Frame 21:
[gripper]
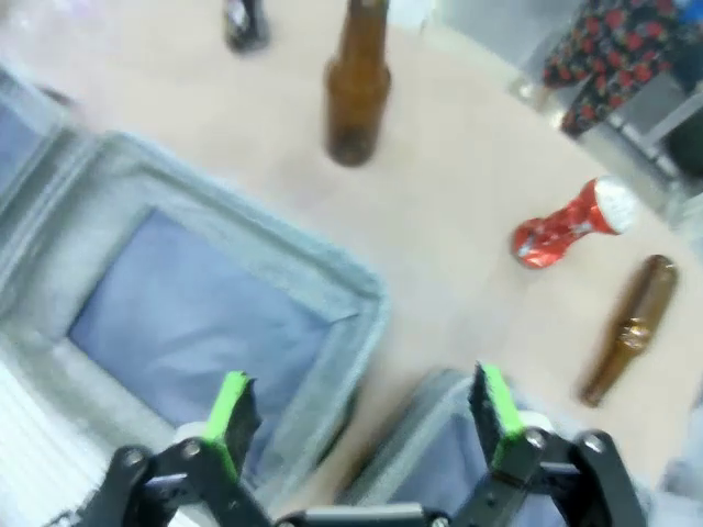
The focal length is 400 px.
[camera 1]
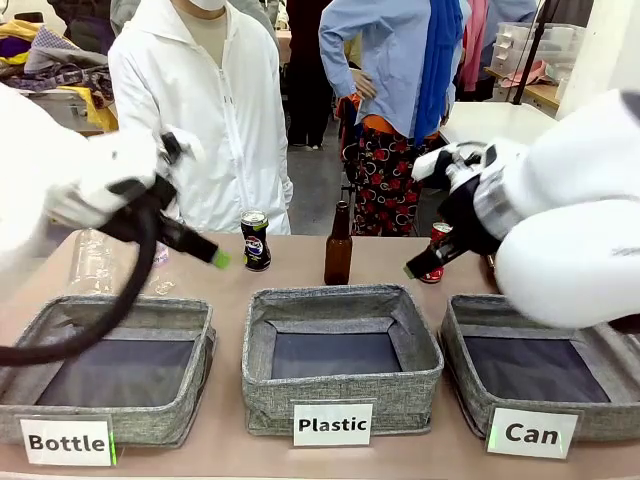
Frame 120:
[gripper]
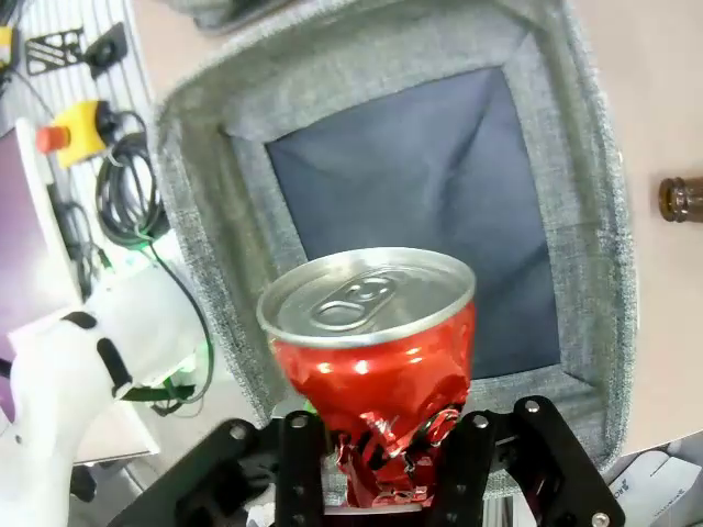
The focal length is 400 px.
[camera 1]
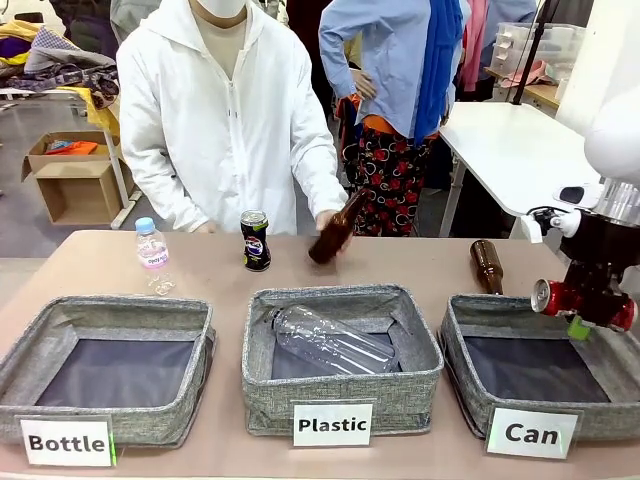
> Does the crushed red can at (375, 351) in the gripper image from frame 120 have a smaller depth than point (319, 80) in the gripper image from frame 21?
yes
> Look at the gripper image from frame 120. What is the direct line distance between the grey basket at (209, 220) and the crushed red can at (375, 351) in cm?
about 16.1 cm
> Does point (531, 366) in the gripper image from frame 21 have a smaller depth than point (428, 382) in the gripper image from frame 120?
no
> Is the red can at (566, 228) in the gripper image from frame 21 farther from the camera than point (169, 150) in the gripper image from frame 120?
yes
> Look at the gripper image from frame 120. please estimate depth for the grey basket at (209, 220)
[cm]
about 22.2 cm
